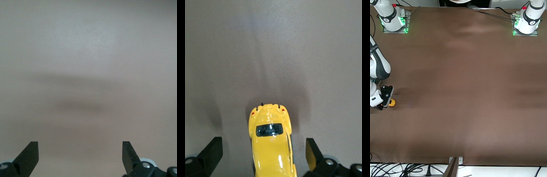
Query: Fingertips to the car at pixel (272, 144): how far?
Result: 2.7 cm
